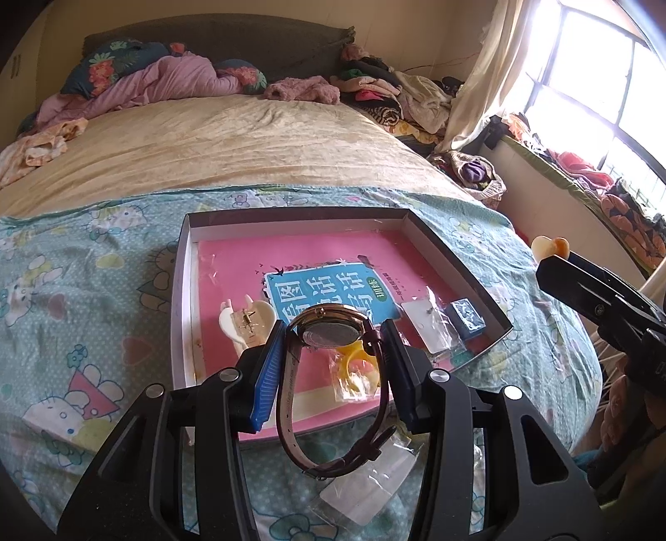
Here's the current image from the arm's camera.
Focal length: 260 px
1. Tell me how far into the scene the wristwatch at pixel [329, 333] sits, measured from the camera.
It's about 0.113 m away.
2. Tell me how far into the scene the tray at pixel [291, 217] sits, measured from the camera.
It's about 0.293 m away.
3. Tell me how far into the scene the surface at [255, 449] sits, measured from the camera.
It's about 0.131 m away.
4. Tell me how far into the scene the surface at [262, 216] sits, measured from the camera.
It's about 0.278 m away.
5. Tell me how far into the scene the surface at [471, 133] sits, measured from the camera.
It's about 1.379 m away.
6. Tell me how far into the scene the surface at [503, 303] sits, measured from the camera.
It's about 0.299 m away.
